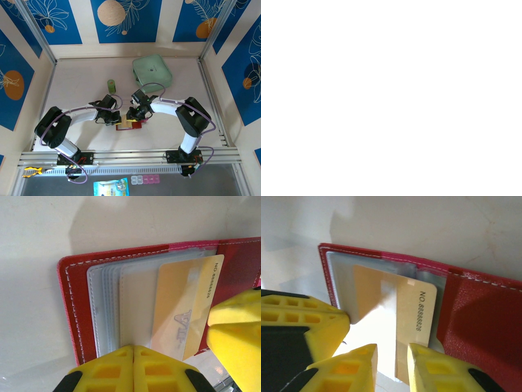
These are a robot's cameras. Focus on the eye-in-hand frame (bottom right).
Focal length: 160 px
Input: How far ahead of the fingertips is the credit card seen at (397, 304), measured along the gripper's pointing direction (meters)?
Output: Roughly 0.009m
